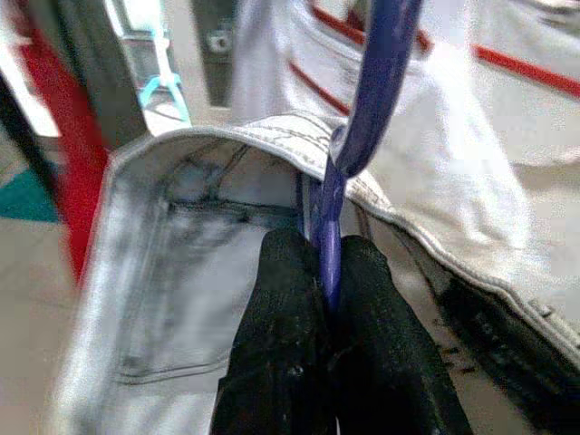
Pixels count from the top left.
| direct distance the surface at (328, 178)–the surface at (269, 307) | 2.9 cm |
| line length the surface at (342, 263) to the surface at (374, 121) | 3.1 cm |
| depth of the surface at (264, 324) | 6.2 cm |
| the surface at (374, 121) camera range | 5.9 cm |
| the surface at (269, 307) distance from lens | 6.5 cm |
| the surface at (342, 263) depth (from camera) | 7.8 cm |
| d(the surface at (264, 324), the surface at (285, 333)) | 0.4 cm |
